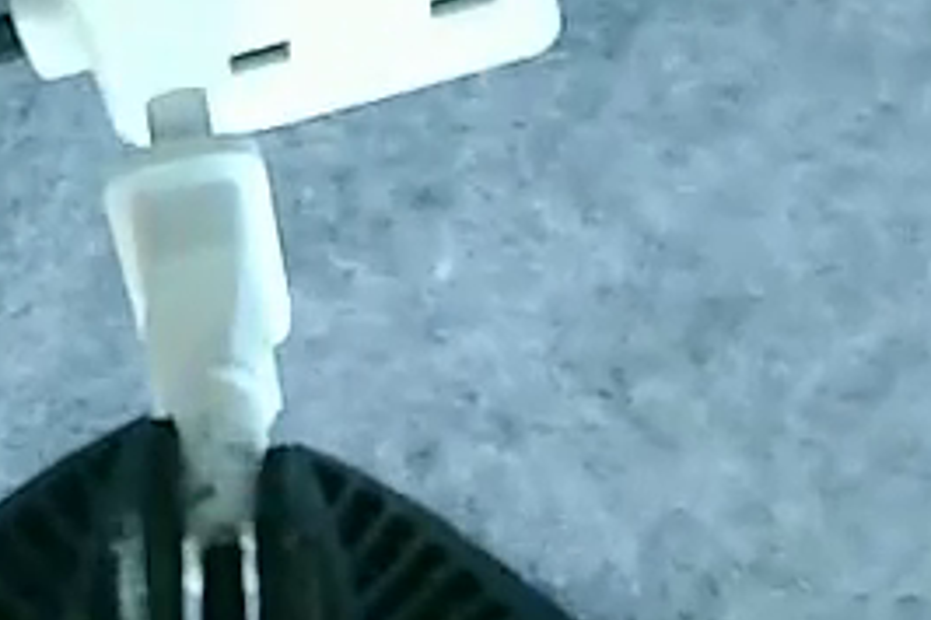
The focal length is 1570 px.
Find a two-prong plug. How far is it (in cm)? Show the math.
Pixel: (197, 281)
Opposite edges: (142, 329), (288, 293)
Size in pixels = √((288 - 142)² + (329 - 293)²) = 150 px
Real size ≈ 1.3 cm
Distance from the camera = focal length · real size / size in pixels = 1570 · 1.3 / 150 = 13.6 cm
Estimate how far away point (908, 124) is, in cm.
19.1
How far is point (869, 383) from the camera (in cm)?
20.9
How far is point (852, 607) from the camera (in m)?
0.226
